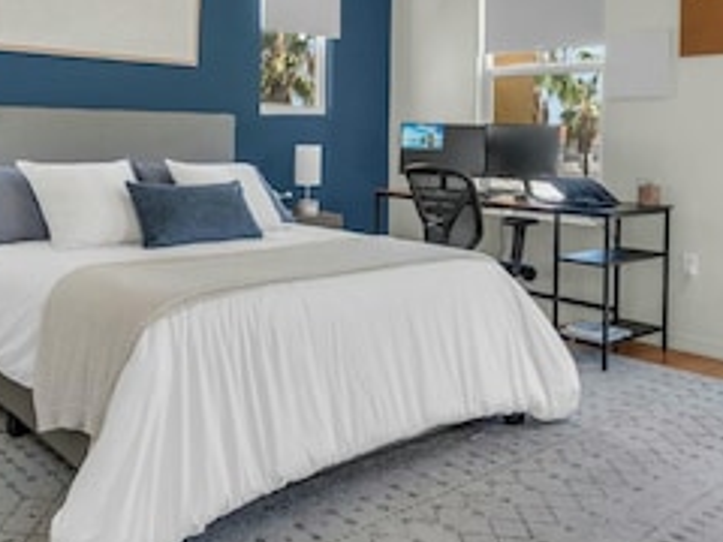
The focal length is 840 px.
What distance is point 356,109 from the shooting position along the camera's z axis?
5730mm

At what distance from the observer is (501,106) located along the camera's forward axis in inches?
213

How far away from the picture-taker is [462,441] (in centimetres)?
315

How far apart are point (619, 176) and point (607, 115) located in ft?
1.13

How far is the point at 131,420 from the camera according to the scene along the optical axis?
2.17 metres

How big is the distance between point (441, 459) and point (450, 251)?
77 centimetres

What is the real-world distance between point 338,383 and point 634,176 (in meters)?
2.70

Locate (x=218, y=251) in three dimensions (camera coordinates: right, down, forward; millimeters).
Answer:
(-553, -89, 3245)

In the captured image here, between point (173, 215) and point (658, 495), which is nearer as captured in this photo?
point (658, 495)

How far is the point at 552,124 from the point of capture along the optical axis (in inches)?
193

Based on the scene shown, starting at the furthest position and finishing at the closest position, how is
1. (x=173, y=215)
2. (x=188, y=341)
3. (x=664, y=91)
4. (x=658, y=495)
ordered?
(x=664, y=91) → (x=173, y=215) → (x=658, y=495) → (x=188, y=341)

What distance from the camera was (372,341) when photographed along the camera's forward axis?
2703 millimetres

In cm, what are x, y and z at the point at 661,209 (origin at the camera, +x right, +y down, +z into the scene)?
(151, -33, 426)

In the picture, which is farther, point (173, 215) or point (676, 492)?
point (173, 215)

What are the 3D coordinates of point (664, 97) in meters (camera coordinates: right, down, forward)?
(1.62, -0.94, 4.43)

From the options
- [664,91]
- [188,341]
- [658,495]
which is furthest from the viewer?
[664,91]

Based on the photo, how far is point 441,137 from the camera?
17.2 ft

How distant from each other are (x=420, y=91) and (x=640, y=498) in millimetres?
3670

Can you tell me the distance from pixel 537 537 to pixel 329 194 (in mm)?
3512

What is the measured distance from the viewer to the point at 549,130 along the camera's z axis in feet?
15.8

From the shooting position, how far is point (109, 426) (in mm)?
2175

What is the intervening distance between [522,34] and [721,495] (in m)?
3.23
